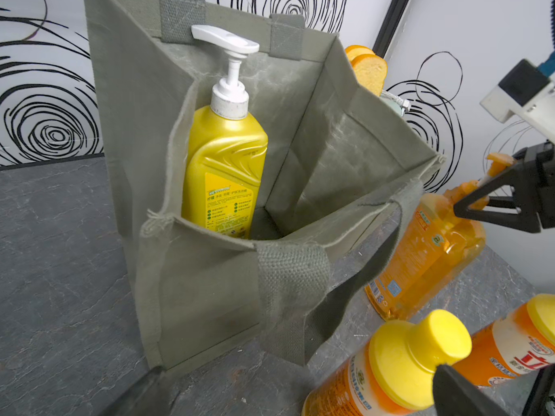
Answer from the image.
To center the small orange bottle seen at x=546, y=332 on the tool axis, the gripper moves 23 cm to the right and 11 cm down.
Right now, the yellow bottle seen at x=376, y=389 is 12 cm from the gripper tips.
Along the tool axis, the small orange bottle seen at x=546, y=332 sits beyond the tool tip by 12 cm.
